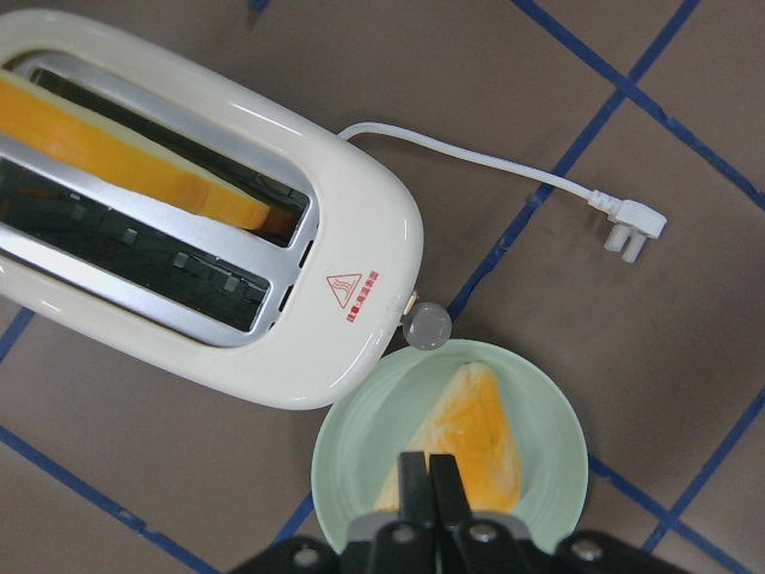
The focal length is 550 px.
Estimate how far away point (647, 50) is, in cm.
40.3
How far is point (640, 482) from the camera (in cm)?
42.6
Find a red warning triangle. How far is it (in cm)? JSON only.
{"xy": [343, 286], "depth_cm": 24.5}
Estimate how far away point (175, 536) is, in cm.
41.0
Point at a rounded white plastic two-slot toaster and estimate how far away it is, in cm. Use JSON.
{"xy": [277, 316], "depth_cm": 25.0}
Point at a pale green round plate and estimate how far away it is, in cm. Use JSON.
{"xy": [367, 427], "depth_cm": 40.7}
